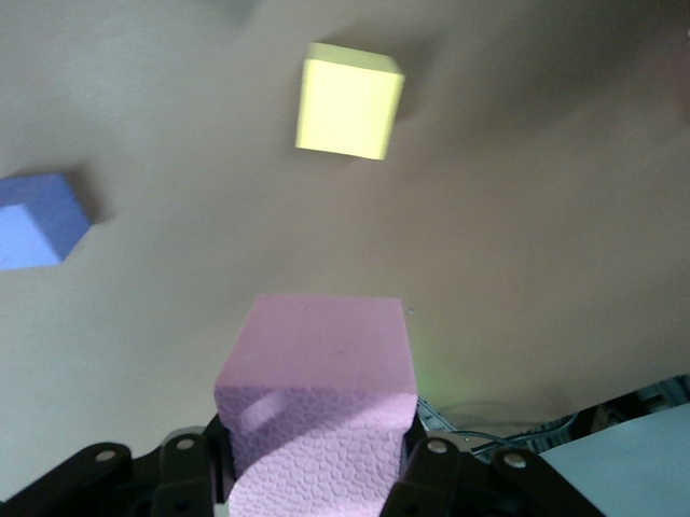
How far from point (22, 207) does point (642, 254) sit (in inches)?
23.04

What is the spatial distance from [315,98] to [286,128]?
0.082m

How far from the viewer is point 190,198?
1.281 feet

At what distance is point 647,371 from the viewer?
0.571 m

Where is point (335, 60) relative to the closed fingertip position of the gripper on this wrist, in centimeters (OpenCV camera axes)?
(0.2, -19.4, 10.7)

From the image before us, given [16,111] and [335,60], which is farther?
[16,111]

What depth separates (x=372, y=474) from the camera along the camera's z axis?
0.427ft

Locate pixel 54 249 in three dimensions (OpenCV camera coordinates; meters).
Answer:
(-0.250, -0.012, 0.352)

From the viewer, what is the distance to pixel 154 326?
0.494m

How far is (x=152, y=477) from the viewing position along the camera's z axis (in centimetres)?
10.6

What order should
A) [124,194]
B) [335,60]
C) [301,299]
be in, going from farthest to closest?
[124,194]
[335,60]
[301,299]

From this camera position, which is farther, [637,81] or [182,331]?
[182,331]

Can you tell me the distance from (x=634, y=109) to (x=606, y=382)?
40.0 cm

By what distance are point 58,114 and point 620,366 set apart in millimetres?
699

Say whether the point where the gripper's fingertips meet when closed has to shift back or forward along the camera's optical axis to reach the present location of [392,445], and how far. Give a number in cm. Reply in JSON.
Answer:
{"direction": "back", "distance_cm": 3.8}

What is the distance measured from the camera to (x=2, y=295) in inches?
18.05

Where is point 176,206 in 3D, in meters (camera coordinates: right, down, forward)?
(-0.163, -0.054, 0.395)

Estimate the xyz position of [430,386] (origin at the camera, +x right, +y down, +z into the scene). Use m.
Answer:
(0.114, 0.171, 0.578)

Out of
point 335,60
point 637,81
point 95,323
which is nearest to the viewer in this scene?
point 335,60

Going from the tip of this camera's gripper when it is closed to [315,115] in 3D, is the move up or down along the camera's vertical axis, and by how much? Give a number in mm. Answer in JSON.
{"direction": "up", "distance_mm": 162}

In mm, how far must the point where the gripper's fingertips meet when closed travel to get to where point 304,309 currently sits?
44

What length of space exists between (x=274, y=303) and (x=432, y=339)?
1.247 feet

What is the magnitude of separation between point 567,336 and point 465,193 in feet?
0.862

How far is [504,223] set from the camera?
0.416 m

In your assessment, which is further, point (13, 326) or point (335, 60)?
point (13, 326)

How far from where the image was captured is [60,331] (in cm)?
49.4

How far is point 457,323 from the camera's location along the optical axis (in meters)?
0.503
